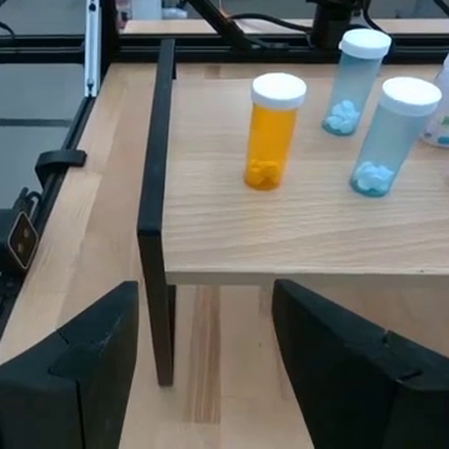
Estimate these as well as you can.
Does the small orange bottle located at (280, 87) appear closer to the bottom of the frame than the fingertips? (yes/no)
No.

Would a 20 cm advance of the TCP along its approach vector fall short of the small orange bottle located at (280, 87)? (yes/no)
No.

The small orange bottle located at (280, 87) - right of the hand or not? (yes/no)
Yes.

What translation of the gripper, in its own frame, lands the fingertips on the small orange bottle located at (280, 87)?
Right: 4.5 cm, up: 5.0 cm, forward: 11.6 cm.

